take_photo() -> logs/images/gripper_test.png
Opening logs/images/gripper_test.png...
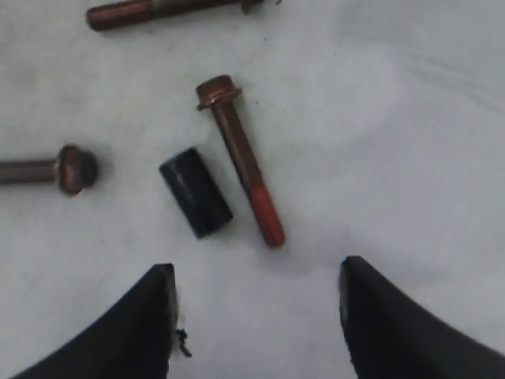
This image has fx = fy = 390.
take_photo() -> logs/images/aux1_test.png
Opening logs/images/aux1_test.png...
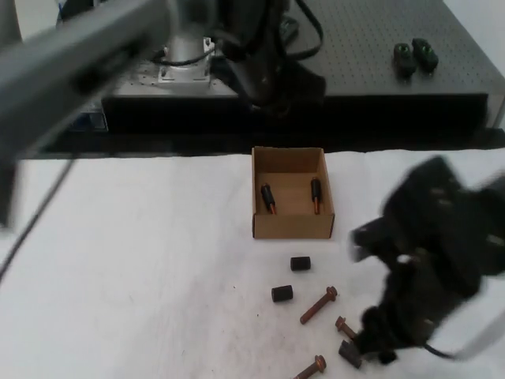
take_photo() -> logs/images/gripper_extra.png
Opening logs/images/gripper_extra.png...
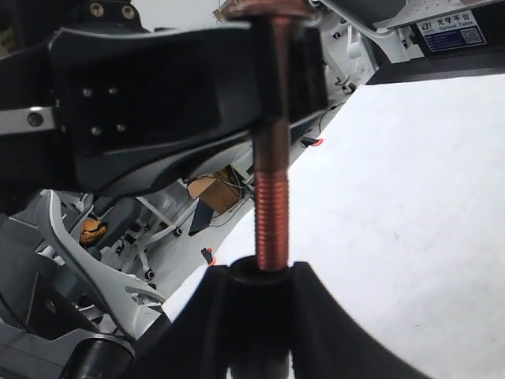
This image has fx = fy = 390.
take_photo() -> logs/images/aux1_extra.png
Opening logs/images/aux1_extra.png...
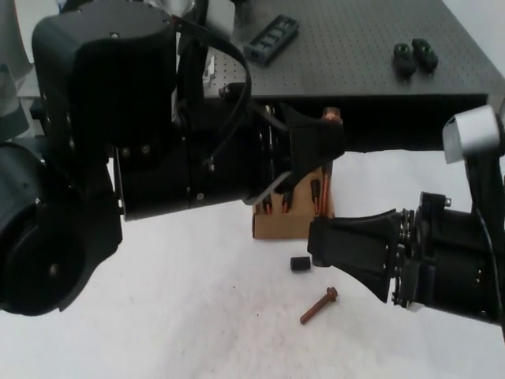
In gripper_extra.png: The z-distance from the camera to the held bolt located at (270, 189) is 10.1 centimeters.
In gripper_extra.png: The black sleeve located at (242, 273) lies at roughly 10.5 centimeters from the camera.
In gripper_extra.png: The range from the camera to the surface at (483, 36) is 67.6 centimeters.
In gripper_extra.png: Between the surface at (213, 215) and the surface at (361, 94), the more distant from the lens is the surface at (213, 215).
